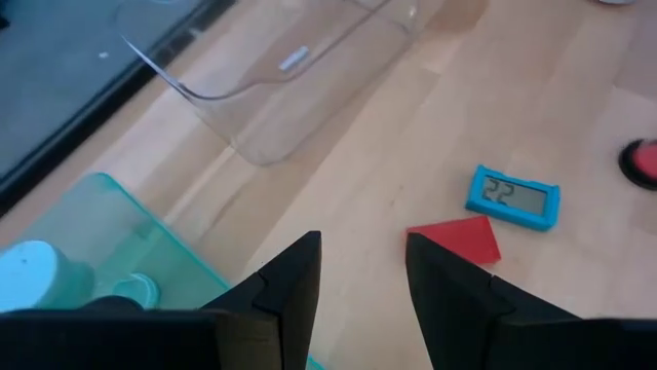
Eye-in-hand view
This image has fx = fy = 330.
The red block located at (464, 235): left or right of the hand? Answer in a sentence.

In the photo, the red block located at (464, 235) is found to the right of the gripper.

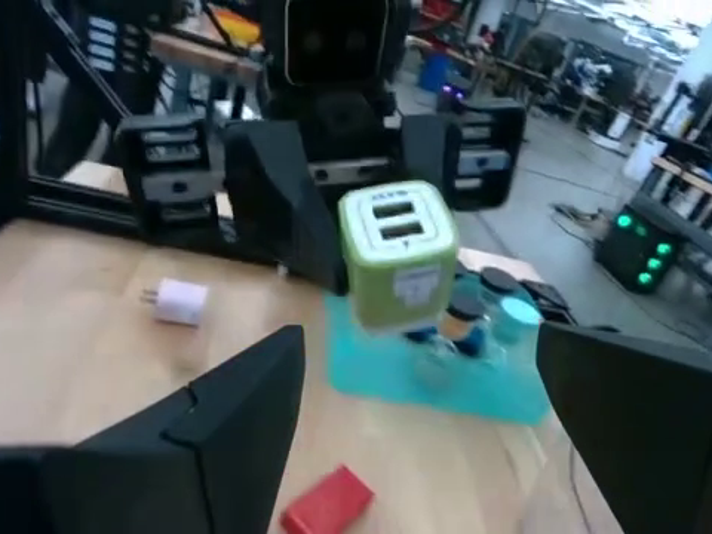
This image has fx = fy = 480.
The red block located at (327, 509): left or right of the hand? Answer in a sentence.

In the photo, the red block located at (327, 509) is found to the left of the gripper.

